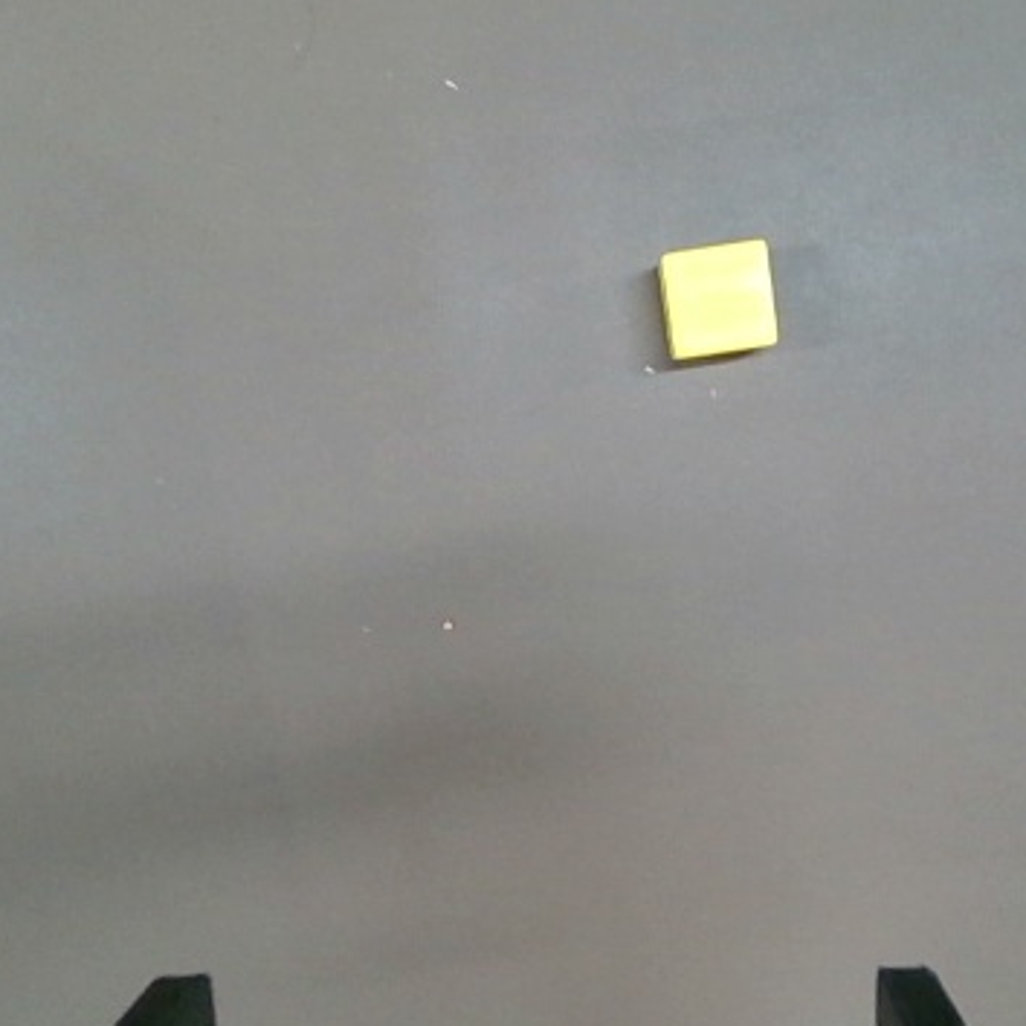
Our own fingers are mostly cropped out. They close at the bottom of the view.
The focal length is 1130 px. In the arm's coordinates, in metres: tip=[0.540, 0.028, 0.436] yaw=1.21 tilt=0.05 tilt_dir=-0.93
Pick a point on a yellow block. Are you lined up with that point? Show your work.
Yellow block: pixel (714, 288)
Spot straight below the gripper: (617, 562)
Gap right in the image ~ 0.047 m
Gap up in the image ~ 0.138 m
Image right, in the arm's axes = (cos(yaw), sin(yaw)) = (cos(1.21), sin(1.21)) = (0.353, 0.936)
Image up, in the arm's axes = (-sin(yaw), cos(yaw)) = (-0.936, 0.353)
Move = gap right * image right + gap up * image up = 0.047 * (0.353, 0.936) + 0.138 * (-0.936, 0.353) = (-0.113, 0.093) m
Target = tip + move = (0.540, 0.028) + (-0.113, 0.093) = (0.427, 0.121) m
Distance to move = sqrt((-0.113)**2 + 0.093**2) = 0.146 m
Lined up (within 0.02 m)? 0.146 >= 0.02, so no
